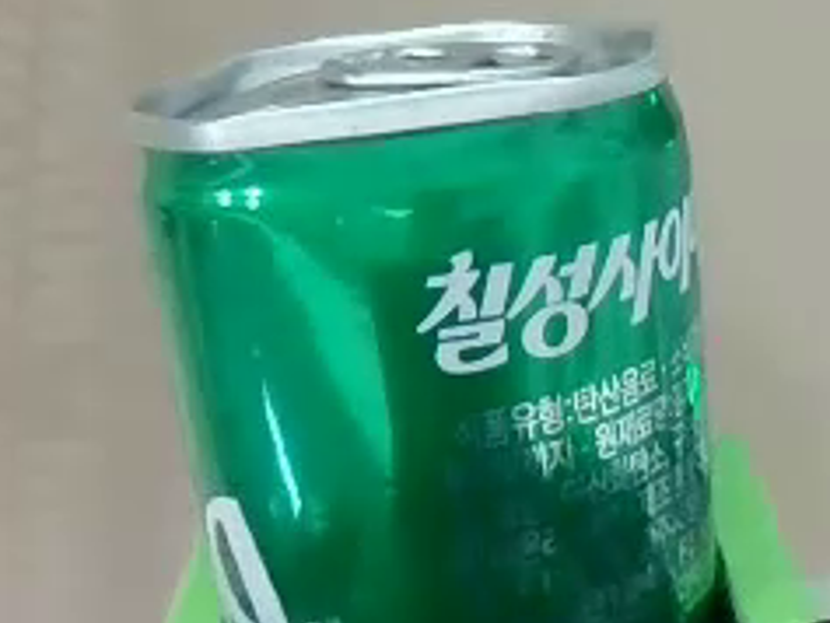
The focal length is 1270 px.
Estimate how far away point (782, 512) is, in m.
0.369
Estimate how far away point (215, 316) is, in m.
0.104
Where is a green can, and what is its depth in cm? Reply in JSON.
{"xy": [453, 425], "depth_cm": 10.0}
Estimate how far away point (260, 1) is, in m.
0.365
